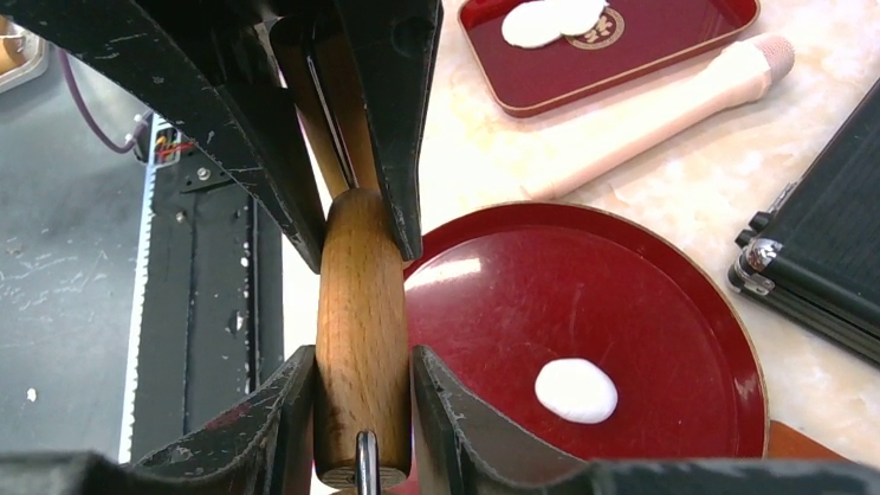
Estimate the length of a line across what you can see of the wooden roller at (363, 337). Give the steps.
Physical size ≈ 2.4 cm
Edges: (317, 339), (406, 337)
Size in pixels = sqrt((406 - 317)^2 + (339 - 337)^2) = 89 px
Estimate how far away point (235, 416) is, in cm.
9.4
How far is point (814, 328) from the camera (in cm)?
34.3
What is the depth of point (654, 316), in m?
0.39
